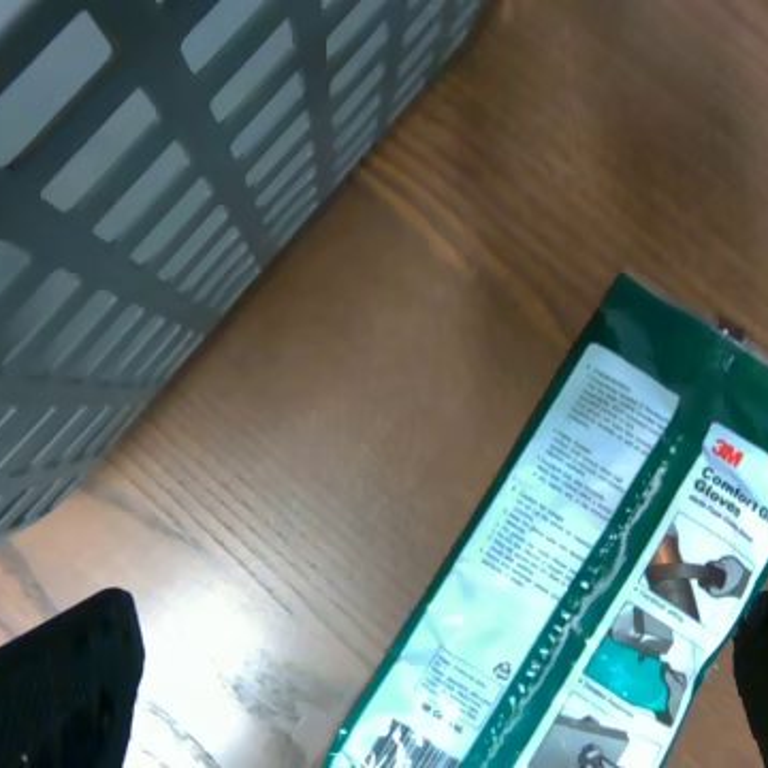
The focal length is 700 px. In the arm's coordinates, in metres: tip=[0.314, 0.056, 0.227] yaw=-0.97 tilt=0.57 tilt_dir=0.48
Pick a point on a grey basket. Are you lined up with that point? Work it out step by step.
Grey basket: pixel (48, 210)
Where the gripper would land: (391, 511)
Gap right in the image ~ -0.068 m
Gap up in the image ~ 0.067 m
Image right, in the arm's axes = (cos(yaw), sin(yaw)) = (cos(-0.97), sin(-0.97)) = (0.565, -0.825)
Image up, in the arm's axes = (-sin(yaw), cos(yaw)) = (0.825, 0.565)
Move = gap right * image right + gap up * image up = -0.068 * (0.565, -0.825) + 0.067 * (0.825, 0.565) = (0.017, 0.094) m
Goal = tip + move = (0.314, 0.056) + (0.017, 0.094) = (0.331, 0.150) m
Length of the move = sqrt(0.017**2 + 0.094**2) = 0.096 m
Lined up (within 0.02 m)? 0.096 >= 0.02, so no
